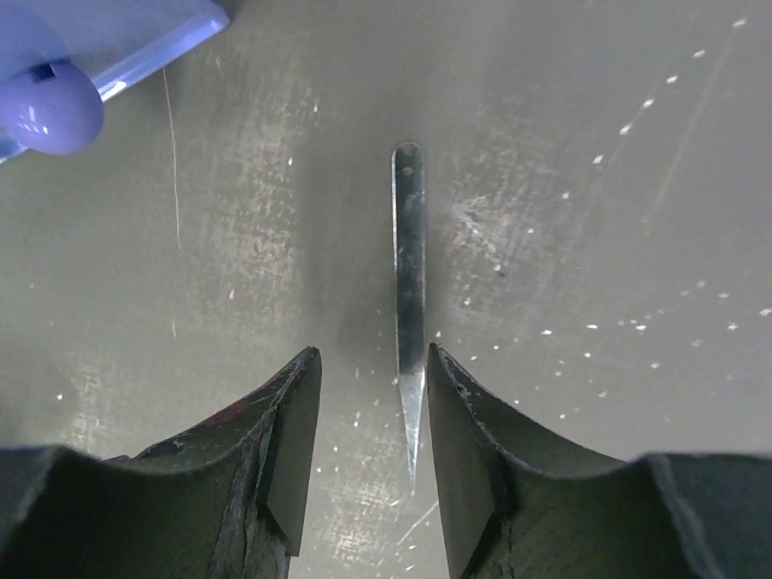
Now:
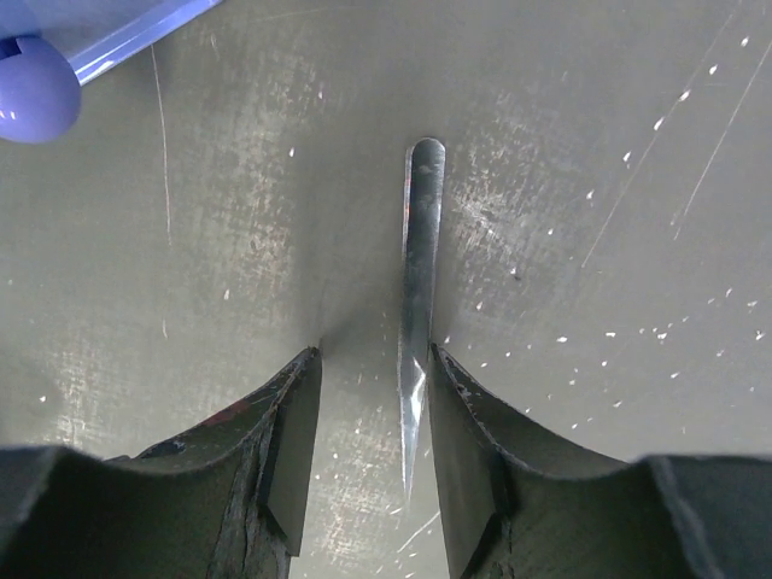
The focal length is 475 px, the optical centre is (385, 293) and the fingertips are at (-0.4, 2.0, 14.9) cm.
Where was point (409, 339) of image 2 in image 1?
[404, 334]
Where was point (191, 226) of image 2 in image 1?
[198, 231]
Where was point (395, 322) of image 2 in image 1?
[389, 318]
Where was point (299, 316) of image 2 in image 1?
[299, 314]
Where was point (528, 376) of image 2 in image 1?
[516, 369]
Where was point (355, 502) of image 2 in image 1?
[355, 494]
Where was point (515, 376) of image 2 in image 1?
[504, 369]
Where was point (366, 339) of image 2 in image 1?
[362, 335]
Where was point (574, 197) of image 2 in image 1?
[551, 197]
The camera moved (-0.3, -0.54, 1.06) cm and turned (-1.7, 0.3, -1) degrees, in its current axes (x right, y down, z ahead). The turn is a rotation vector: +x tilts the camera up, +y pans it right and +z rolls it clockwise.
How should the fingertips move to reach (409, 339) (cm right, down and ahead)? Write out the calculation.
Match in image 1: (404, 334)
Lens distortion: small
With the camera's turn undone = (404, 334) rotated by (1.7, -0.3, 1) degrees = (401, 320)
Parallax in y = 320 - 339 = -19 px
Pixels from centre = 320 - 293 = 27 px
Depth = (focal length * move down - pixels from centre * move ahead) / parallax = (475 * (-0.54) - 27 * 1.06) / (-19) = (-256.5 - 28.62) / (-19) = -285.12 / (-19) = 15.0 cm
Right of the camera = (x - centre x) * depth / focal length = (409 - 385) * 15.0 / 475 = 0.8 cm
Down from the camera = (y - centre y) * depth / focal length = (339 - 293) * 15.0 / 475 = 1.5 cm
Offset = (right, down, depth) - fingertips = (0.8, 1.5, 15.0) - (-0.4, 2.0, 14.9) = (1.2, -0.5, 0.1) cm
Between the fingers? yes
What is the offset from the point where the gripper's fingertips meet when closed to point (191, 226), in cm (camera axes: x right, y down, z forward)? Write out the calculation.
Match in image 1: (198, 231)
Lens distortion: small, but the parallax is too slight for a reliable depth
Depth: about 13.5 cm
Right of the camera = (x - centre x) * depth / focal length = (191 - 385) * 13.5 / 475 = -5.5 cm
Down from the camera = (y - centre y) * depth / focal length = (226 - 293) * 13.5 / 475 = -1.9 cm
Offset = (right, down, depth) - fingertips = (-5.5, -1.9, 13.5) - (-0.4, 2.0, 14.9) = (-5.1, -3.9, -1.4) cm
Between the fingers? no
